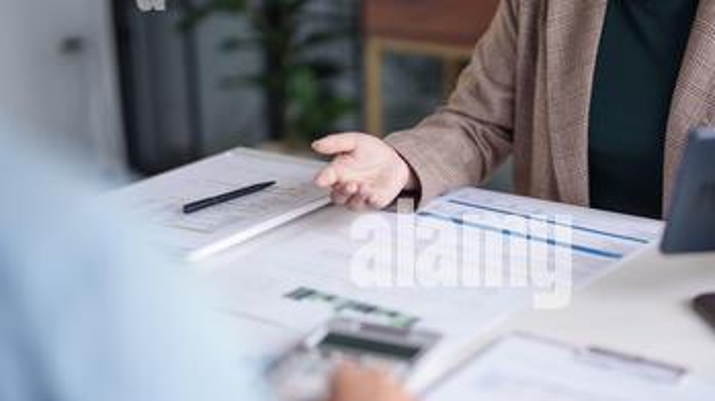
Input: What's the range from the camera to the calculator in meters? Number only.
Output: 1.47
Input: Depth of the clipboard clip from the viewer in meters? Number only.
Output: 1.47
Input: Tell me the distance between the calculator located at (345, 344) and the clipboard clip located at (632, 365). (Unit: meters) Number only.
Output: 0.26
